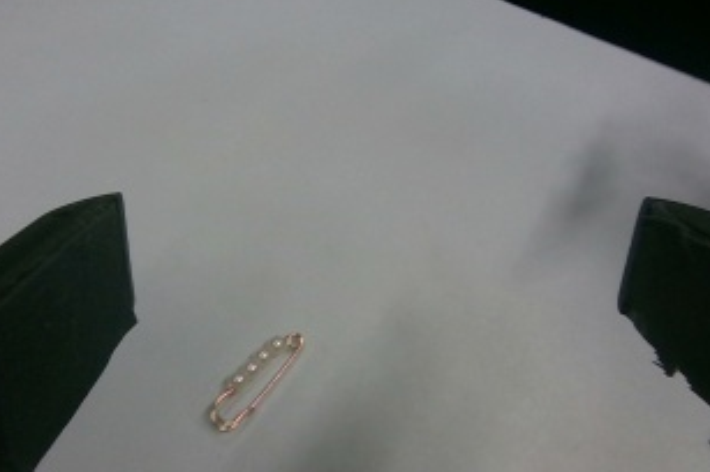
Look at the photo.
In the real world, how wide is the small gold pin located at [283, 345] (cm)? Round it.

Around 1 cm.

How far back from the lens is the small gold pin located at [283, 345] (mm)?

Around 162 mm.

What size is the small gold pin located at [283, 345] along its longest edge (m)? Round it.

Around 0.04 m.

